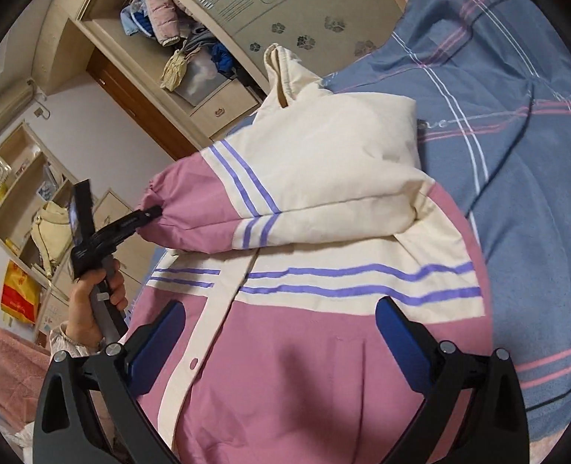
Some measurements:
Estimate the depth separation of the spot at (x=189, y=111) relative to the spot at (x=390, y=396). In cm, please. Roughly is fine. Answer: Close to 111 cm.
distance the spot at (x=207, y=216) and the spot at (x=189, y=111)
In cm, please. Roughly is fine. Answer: About 131 cm apart.
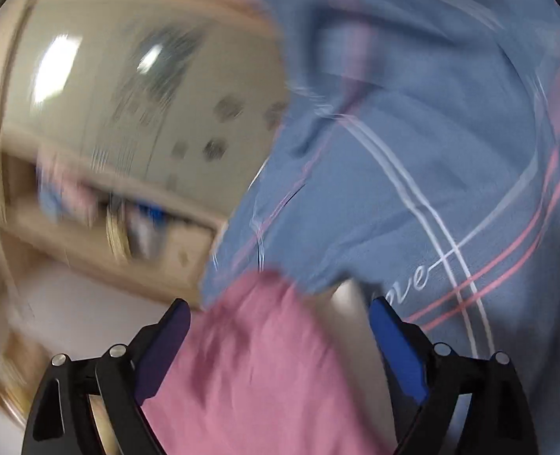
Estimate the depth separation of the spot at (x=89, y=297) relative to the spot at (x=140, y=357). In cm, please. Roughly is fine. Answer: Close to 161 cm.
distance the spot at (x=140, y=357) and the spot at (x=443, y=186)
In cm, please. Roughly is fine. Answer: About 26 cm apart.
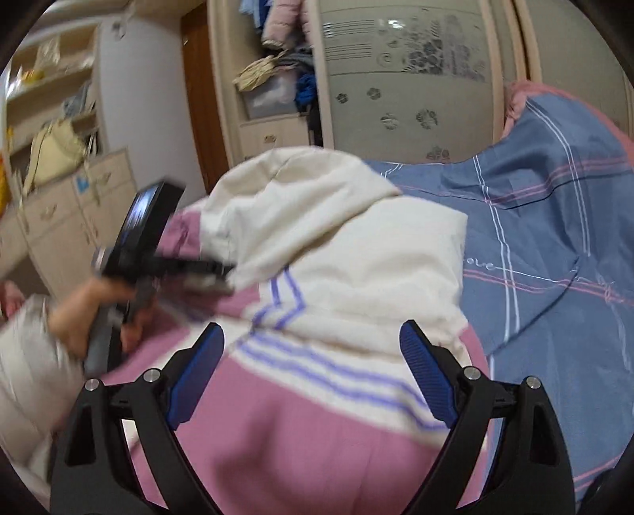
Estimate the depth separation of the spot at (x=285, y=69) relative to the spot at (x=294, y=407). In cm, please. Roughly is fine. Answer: Close to 80 cm.
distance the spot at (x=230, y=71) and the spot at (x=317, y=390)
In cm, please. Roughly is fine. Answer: About 154 cm apart.
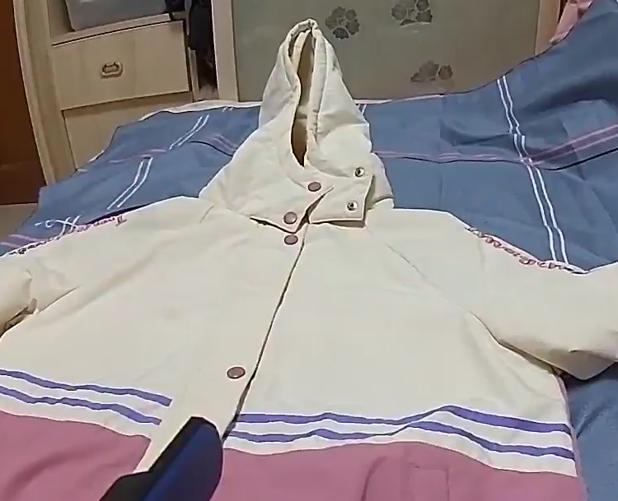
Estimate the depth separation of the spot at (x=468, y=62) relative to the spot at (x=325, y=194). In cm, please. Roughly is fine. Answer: Close to 55 cm.
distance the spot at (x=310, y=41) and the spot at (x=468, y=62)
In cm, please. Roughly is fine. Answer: About 60 cm apart.
